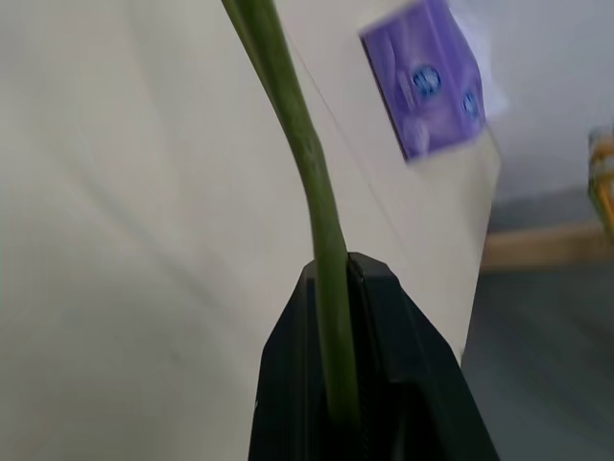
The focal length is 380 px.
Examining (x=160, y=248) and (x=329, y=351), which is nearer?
(x=329, y=351)

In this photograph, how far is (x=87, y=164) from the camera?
124 millimetres

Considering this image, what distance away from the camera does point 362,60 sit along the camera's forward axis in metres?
0.316

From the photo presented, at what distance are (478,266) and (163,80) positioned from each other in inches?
16.69

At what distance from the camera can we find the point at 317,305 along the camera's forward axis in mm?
70

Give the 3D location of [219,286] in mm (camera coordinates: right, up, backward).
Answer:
(-35, -23, -157)

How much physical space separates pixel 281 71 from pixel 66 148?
94mm

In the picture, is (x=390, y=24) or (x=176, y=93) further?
(x=390, y=24)

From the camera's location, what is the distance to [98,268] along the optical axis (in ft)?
0.398

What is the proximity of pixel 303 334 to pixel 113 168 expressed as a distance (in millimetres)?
101

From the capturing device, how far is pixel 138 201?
13.6cm

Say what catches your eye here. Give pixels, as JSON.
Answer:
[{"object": "olive wire", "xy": [289, 107]}]

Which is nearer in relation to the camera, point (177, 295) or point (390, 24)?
point (177, 295)

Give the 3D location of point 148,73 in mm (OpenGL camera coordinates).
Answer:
(-62, 63, -149)

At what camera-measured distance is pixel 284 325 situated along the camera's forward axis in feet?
0.226

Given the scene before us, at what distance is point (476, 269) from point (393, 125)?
220 millimetres

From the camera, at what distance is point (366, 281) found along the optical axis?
0.233ft

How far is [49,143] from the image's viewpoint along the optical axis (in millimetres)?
116
